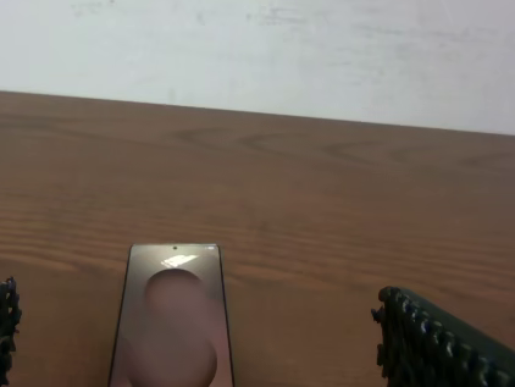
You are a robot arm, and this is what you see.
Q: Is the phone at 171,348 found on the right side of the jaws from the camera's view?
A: No.
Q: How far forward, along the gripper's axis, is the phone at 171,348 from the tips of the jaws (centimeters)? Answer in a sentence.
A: The remaining forward travel before the fingers are even with the phone at 171,348 is 11.3 centimeters.
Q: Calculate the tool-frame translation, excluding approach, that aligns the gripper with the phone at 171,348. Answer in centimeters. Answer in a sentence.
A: In the gripper's own frame, pointing the fingers straight at the phone at 171,348 calls for a shift of 2.4 centimeters left and 15.1 centimeters down.
